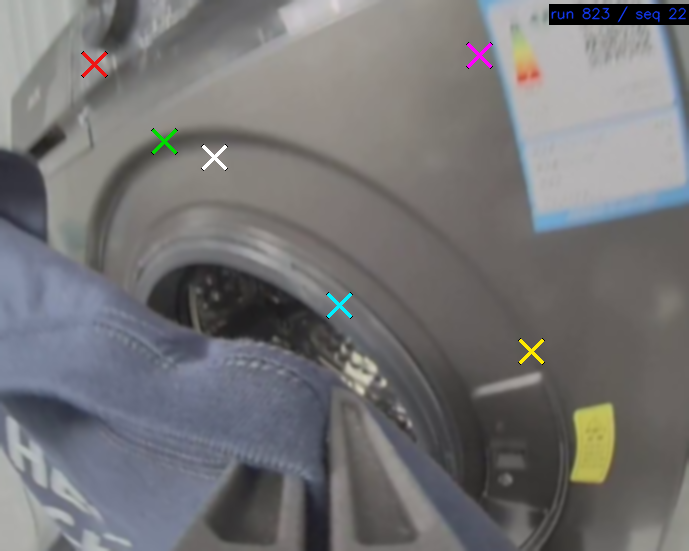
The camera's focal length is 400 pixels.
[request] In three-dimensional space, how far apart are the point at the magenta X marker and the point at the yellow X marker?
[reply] The distance is about 5.4 inches.
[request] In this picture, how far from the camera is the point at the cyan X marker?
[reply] Close to 9.1 inches.
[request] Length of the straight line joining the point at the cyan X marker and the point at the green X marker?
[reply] I'd say 6.3 inches.
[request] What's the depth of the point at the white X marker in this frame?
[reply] Its depth is about 9.1 inches.
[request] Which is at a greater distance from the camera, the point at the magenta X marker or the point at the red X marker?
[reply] The point at the red X marker, by depth.
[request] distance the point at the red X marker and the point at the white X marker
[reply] roughly 5.4 inches
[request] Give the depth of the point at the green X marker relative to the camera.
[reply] Close to 9.5 inches.
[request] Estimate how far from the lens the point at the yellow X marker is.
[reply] Roughly 7.3 inches.
